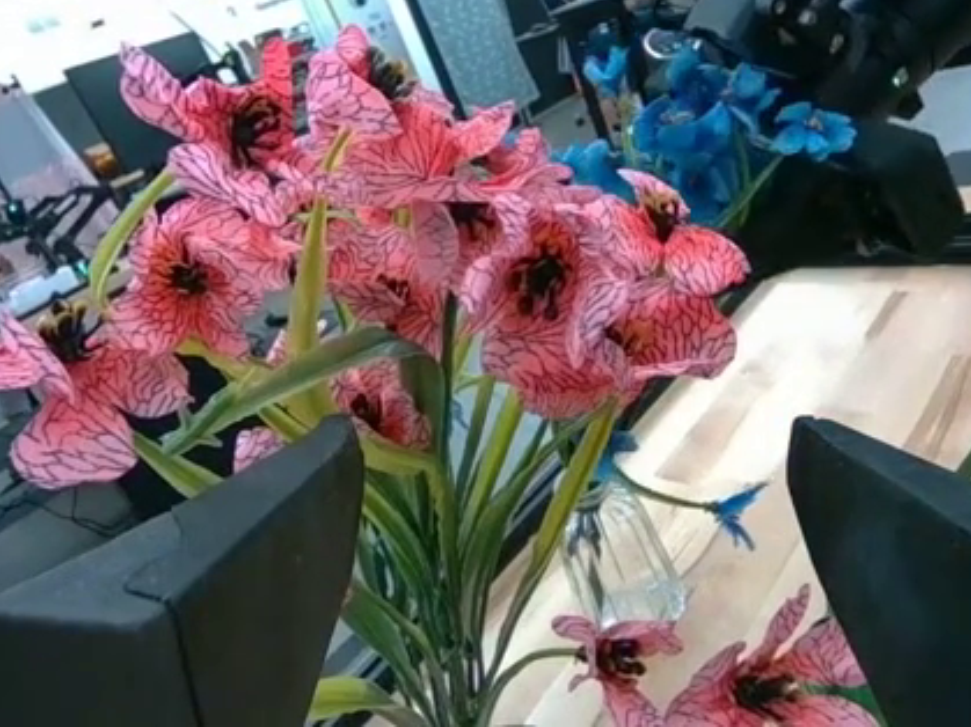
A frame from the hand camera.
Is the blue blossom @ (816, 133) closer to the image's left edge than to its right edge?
No.
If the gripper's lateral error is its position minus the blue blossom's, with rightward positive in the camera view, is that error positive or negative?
Negative.
